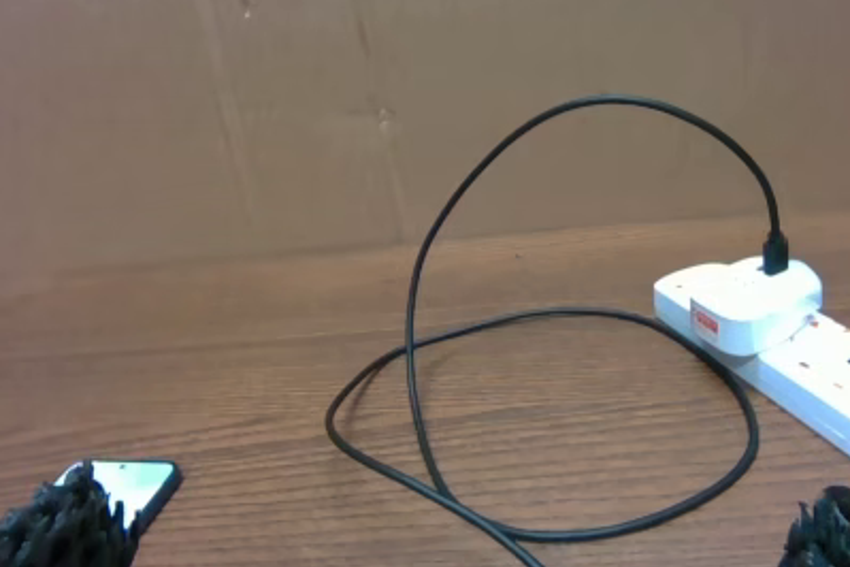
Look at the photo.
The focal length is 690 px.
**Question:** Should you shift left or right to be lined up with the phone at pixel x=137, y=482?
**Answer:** left

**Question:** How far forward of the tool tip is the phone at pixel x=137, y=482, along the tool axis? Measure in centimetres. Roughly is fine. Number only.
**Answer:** 23

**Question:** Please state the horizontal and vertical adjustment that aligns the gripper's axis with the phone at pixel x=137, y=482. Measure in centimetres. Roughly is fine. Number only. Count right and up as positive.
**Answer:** -19, -20

